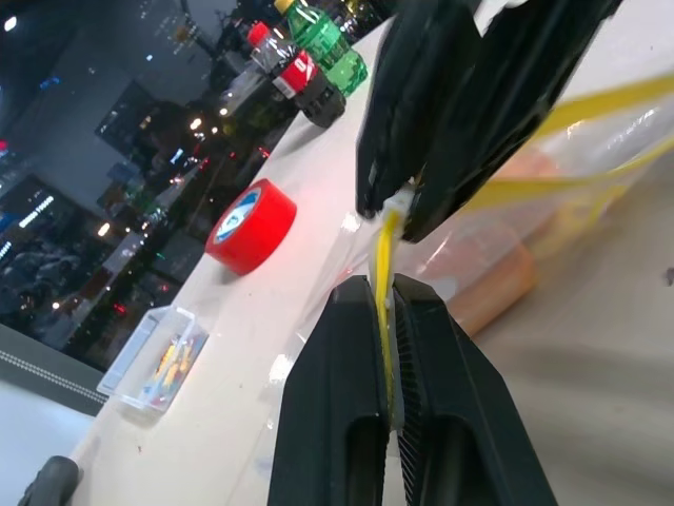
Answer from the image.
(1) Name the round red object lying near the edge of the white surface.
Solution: A roll of tape
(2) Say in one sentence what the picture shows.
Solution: Black grippers are handling a clear plastic bag with yellow strips on a white table beside a window overlooking a city at night.
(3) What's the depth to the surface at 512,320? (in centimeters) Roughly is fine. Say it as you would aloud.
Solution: seventeen centimetres
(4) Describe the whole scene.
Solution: Black gripper jaws hold the yellow-edged strip of a clear plastic bag above a white surface, with another pair of black jaws meeting it from above. A red roll of tape, a small clear container with colorful items inside, and two soda bottles sit along the edge of the surface. Behind them, a window looks out on a city at night with many lights.
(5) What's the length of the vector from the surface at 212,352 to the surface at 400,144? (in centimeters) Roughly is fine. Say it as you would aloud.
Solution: thirty-five centimetres
